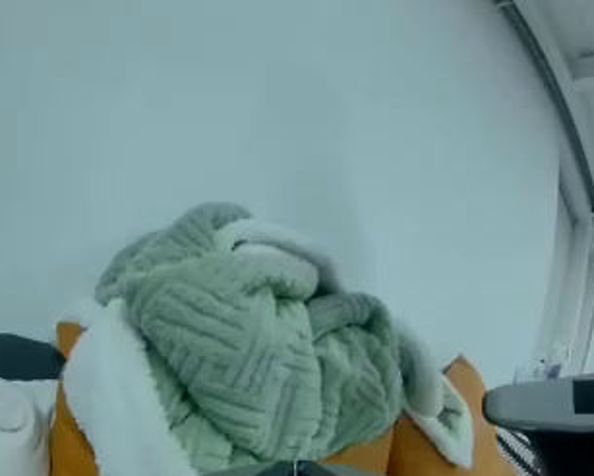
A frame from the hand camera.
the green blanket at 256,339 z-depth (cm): 26.1
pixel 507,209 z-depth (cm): 117.1
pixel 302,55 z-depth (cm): 65.3
